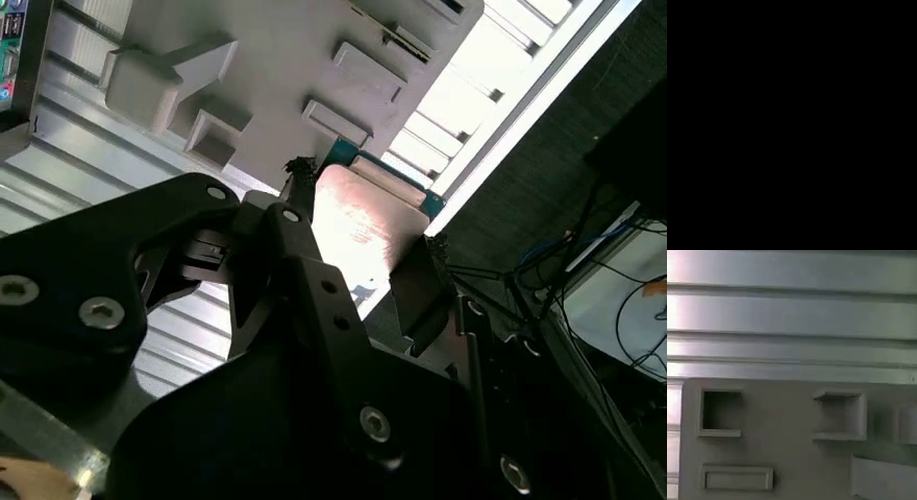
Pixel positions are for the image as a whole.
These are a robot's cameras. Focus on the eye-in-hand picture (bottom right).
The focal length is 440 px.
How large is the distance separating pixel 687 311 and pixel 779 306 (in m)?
0.078

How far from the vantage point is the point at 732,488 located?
0.343 metres

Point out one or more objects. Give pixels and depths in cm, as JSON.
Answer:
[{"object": "grey fixture plate", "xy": [818, 464], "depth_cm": 36.4}]

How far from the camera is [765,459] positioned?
35.7 cm

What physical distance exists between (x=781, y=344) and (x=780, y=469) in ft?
0.345

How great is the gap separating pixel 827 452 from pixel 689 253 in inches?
8.01

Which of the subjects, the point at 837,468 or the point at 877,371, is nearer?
the point at 837,468

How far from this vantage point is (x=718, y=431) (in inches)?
12.48

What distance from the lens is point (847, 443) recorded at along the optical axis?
1.215ft

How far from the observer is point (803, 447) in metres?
0.364

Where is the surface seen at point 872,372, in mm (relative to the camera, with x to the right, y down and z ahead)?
(67, -2, 389)

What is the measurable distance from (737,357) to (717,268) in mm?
79

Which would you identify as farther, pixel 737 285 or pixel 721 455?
pixel 737 285

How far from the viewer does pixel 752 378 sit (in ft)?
1.220

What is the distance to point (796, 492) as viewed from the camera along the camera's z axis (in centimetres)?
35.8

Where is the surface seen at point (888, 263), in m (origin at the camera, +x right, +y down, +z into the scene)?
(0.082, -0.095, 0.403)

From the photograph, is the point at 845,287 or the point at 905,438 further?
the point at 845,287

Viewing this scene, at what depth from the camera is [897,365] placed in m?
0.394
